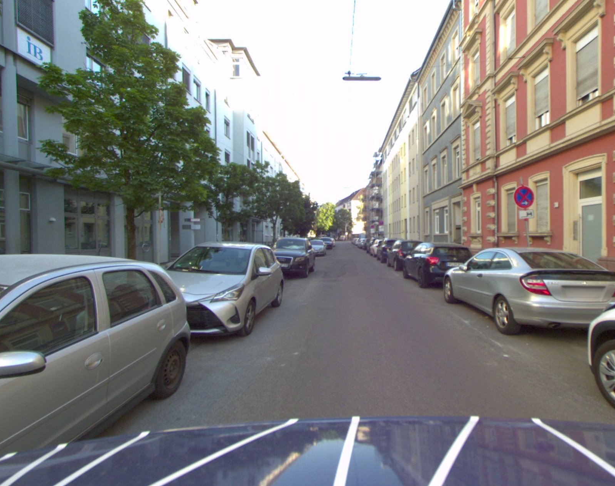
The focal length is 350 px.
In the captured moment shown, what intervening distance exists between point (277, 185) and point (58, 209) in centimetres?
1948

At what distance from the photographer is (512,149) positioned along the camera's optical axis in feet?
41.6

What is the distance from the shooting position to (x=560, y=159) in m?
9.90

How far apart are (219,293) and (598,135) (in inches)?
382

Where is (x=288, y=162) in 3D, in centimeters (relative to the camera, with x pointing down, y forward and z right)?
(-1450, 6462, -279)

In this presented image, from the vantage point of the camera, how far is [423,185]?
2863 centimetres

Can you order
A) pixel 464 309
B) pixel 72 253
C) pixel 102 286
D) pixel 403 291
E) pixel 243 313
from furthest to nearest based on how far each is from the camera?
1. pixel 72 253
2. pixel 403 291
3. pixel 464 309
4. pixel 243 313
5. pixel 102 286

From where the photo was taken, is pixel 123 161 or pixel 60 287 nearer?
pixel 60 287

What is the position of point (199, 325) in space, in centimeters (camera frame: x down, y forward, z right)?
(118, 531, -149)

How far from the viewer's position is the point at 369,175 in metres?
61.0

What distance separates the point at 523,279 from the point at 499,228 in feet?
35.5

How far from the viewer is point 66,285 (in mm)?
3000

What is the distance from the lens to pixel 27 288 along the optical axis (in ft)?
9.24

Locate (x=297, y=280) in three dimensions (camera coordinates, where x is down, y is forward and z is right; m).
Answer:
(1.56, 14.71, -0.25)

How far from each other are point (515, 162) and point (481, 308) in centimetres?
928

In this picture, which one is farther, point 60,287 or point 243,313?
point 243,313

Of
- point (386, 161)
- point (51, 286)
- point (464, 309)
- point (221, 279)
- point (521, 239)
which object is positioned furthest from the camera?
point (386, 161)

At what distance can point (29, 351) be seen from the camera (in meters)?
2.46

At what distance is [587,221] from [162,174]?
1165 centimetres

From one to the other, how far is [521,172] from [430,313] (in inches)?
331

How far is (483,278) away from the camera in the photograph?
242 inches

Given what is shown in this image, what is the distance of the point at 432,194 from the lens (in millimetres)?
25444

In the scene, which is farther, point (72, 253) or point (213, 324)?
point (72, 253)
